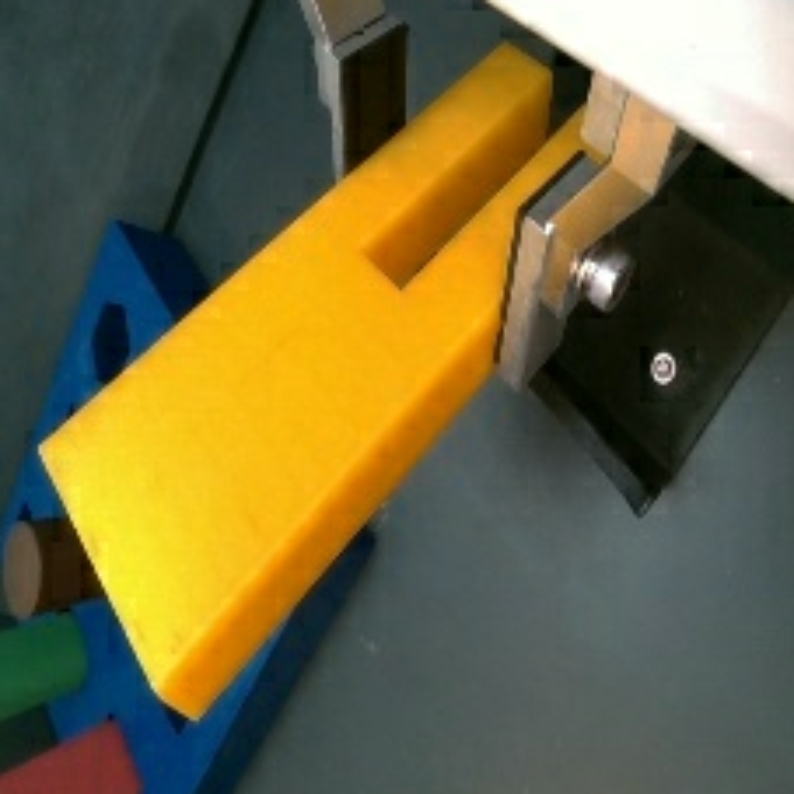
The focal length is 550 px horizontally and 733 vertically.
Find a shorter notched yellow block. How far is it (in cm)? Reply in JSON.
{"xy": [215, 480], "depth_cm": 11.9}
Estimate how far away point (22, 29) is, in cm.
33.6
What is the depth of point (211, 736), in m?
0.290
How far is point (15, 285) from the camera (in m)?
0.386
